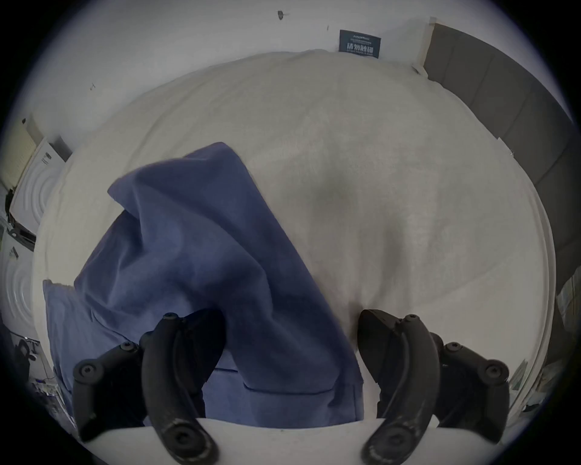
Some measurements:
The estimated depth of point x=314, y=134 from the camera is 192 mm.
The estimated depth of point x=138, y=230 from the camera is 83 mm.
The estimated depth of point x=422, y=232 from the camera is 145 mm.
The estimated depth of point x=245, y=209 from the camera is 95 mm.
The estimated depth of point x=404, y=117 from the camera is 203 mm.
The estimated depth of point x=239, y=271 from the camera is 84 mm.
